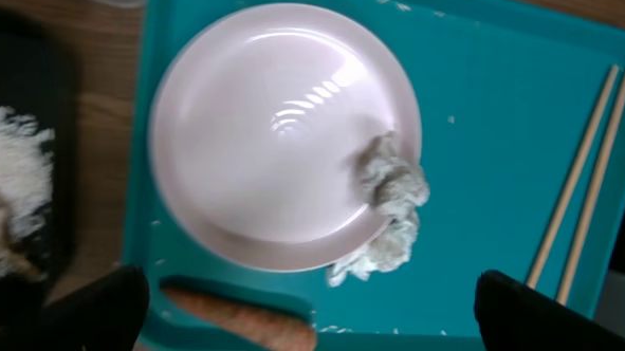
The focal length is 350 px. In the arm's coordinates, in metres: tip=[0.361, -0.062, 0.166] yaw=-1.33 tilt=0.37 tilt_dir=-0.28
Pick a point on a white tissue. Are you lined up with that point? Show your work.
White tissue: at (394, 187)
Spot straight below the gripper: (270, 176)
Gap right in the picture ≈ 0.081 m
Gap up in the picture ≈ -0.002 m
Picture right, in the arm's axes = (cos(yaw), sin(yaw)) = (cos(-1.33), sin(-1.33)) = (0.238, -0.971)
Picture up, in the arm's axes = (-sin(yaw), cos(yaw)) = (0.971, 0.238)
Move = gap right × picture right + gap up × picture up = 0.081 × (0.238, -0.971) + (-0.002) × (0.971, 0.238) = (0.017, -0.079) m
Goal = tip + move = (0.361, -0.062) + (0.017, -0.079) = (0.378, -0.141) m
Distance to move = √(0.017² + (-0.079)²) = 0.081 m
Lined up (within 0.02 m)? 0.081 ≥ 0.02, so no
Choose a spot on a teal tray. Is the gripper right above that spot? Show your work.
Teal tray: at (508, 60)
Spot straight below the gripper: (270, 176)
Gap right in the picture ≈ 0.191 m
Gap up in the picture ≈ 0.091 m
Picture right, in the arm's axes = (cos(yaw), sin(yaw)) = (cos(-1.33), sin(-1.33)) = (0.238, -0.971)
Picture up, in the arm's axes = (-sin(yaw), cos(yaw)) = (0.971, 0.238)
Move = gap right × picture right + gap up × picture up = 0.191 × (0.238, -0.971) + 0.091 × (0.971, 0.238) = (0.134, -0.164) m
Goal = tip + move = (0.361, -0.062) + (0.134, -0.164) = (0.495, -0.226) m
Distance to move = √(0.134² + (-0.164)²) = 0.212 m
Lined up (within 0.02 m)? 0.212 ≥ 0.02, so no
